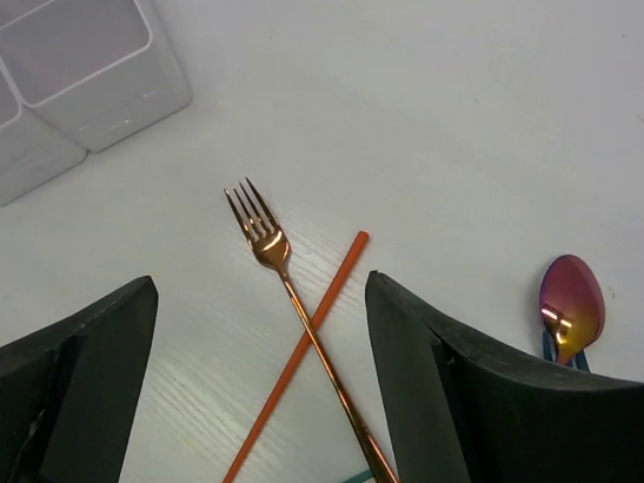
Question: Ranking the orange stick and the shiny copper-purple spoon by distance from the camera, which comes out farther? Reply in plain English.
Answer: I think the orange stick.

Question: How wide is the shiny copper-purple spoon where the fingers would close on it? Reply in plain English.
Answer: Best guess: 3.4 centimeters.

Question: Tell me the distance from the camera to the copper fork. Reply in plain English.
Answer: Roughly 30.9 centimeters.

